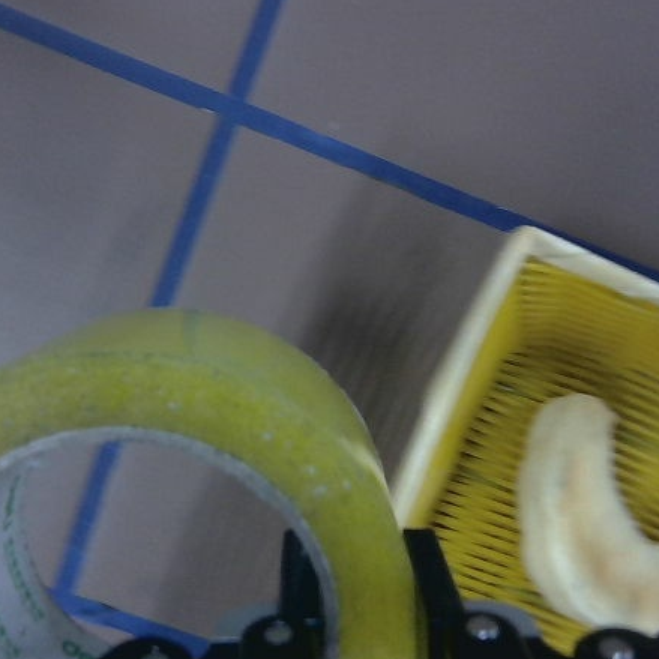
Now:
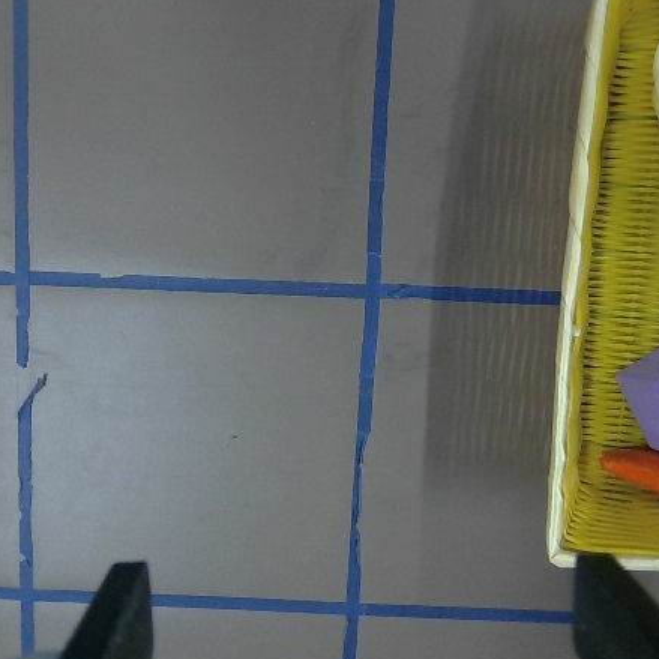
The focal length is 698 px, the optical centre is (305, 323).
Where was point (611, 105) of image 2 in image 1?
[462, 457]
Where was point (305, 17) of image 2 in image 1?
[69, 190]
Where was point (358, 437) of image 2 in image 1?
out of view
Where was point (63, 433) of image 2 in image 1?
out of view
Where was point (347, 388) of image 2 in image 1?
out of view
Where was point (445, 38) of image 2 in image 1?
[261, 287]
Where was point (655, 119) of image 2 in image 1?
[515, 495]
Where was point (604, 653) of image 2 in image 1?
on the gripper
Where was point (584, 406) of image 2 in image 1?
out of view
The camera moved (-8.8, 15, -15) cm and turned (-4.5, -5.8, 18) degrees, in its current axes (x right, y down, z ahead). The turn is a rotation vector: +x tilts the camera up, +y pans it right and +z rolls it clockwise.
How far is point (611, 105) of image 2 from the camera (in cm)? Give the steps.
Same point in image 1: (462, 457)
Lens distortion: small
Without the rotation = (462, 457) rotated by (4.5, 5.8, -18) degrees = (562, 338)
Parallax in y = 338 - 105 = 233 px
Pixels from centre = 338 - 323 = 15 px
Depth = (focal length × move down - pixels from centre × move ahead) / parallax = (698 × 15 - 15 × (-15)) / 233 = (10470 - (-225)) / 233 = 10695 / 233 = 45.9 cm
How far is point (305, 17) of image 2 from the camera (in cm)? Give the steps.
Same point in image 1: (69, 190)
Lens distortion: small
Without the rotation = (69, 190) rotated by (4.5, 5.8, -18) degrees = (105, 206)
Parallax in x = 105 - 305 = -200 px
Pixels from centre = 105 - 305 = -200 px
Depth = (focal length × move right - pixels from centre × move ahead) / parallax = (698 × (-8.8) - (-200) × (-15)) / (-200) = (-6142.4 - 3000) / (-200) = -9142.4 / (-200) = 45.7 cm
